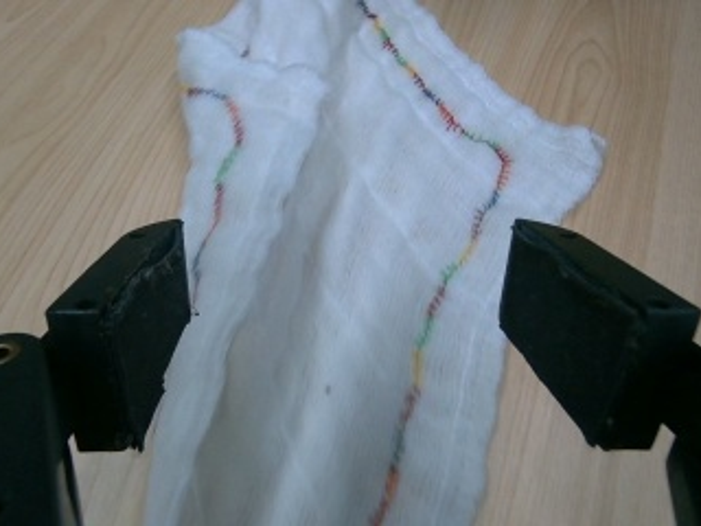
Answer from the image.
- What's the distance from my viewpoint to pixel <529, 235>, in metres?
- approx. 0.10 m
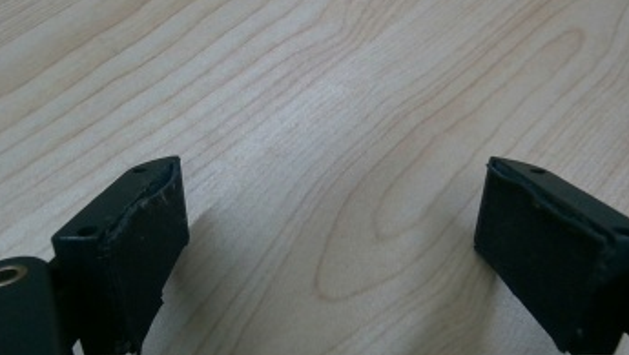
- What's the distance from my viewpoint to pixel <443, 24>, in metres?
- approx. 0.14 m
